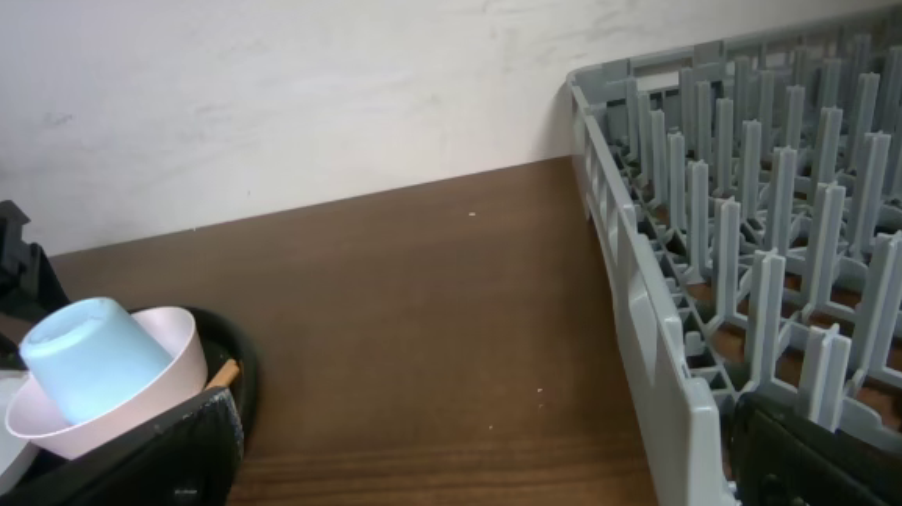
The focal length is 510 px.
What depth would a depth sensor at the camera report for the bowl at (x=35, y=419)? Reply in plain English.
It's about 0.328 metres away.
What depth would a depth sensor at the camera report for the cup at (x=94, y=356)? Reply in plain English.
It's about 0.324 metres away.
How far do the fingertips need to slide left or right to match up with the bowl at (x=35, y=419)? Reply in plain English.
It comes to 0.289 metres left.
